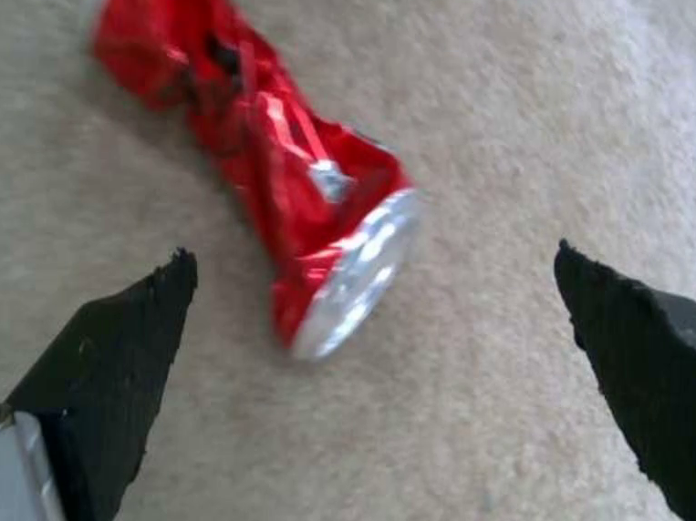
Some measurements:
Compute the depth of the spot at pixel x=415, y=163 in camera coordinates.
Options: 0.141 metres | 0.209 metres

0.209 metres

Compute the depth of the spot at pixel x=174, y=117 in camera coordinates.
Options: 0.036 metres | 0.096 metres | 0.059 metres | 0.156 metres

0.156 metres

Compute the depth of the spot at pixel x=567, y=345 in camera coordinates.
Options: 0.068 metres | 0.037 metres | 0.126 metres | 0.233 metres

0.233 metres

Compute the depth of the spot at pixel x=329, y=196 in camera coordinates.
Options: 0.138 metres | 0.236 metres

0.138 metres

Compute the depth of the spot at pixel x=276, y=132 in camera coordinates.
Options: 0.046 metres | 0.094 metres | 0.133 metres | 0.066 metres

0.133 metres

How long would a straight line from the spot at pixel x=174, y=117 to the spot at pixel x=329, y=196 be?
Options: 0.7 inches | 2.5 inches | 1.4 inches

2.5 inches

